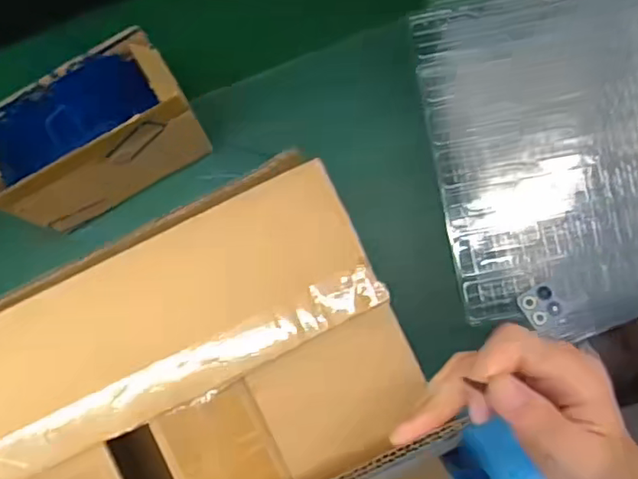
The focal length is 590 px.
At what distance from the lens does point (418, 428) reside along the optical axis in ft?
0.91

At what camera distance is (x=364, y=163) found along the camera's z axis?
0.82m

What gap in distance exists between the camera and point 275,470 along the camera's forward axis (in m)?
0.37

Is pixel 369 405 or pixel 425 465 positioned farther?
pixel 425 465

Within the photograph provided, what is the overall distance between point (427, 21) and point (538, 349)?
16.78 inches

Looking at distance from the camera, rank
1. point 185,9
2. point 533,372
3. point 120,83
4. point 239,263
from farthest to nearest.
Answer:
point 185,9 → point 120,83 → point 239,263 → point 533,372

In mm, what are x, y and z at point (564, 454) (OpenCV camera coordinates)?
(110, 96, 260)

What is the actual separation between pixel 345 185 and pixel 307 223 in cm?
50.6

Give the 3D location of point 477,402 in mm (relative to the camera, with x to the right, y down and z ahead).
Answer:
(71, 74, 262)

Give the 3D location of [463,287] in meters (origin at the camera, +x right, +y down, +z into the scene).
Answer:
(0.142, 0.048, 0.581)

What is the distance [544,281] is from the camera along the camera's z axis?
1.908ft

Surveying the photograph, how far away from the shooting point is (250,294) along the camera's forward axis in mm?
359

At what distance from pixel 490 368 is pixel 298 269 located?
13.5 centimetres

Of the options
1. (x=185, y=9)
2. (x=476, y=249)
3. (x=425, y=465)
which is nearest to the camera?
(x=425, y=465)

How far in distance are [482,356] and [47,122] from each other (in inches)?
17.43

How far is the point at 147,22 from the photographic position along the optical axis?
90.1 cm

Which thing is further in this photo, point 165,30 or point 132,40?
point 165,30

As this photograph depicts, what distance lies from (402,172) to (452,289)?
0.24 metres

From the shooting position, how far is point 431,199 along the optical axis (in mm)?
598

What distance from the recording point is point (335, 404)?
1.209ft

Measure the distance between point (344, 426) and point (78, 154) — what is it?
325 millimetres

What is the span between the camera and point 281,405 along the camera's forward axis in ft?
1.22

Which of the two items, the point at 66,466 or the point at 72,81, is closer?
the point at 66,466
